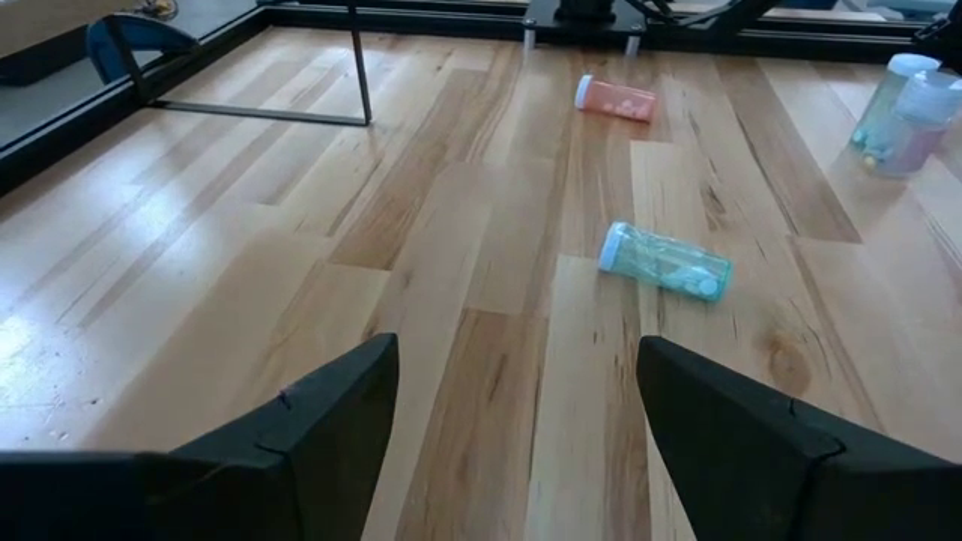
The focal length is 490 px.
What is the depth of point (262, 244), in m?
0.279
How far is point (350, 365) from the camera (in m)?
0.085
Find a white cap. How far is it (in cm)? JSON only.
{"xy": [907, 62], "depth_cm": 31.8}
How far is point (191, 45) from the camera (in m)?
0.455
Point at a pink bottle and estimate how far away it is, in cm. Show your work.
Position in the image: (626, 102)
Endpoints: (577, 90), (653, 109)
Span in the image = √((653 - 577)² + (109 - 90)²) = 78 px
Physical span ≈ 6.2 cm
Depth = focal length · physical span / span in the image = 490 · 6.2 / 78 = 38.9 cm
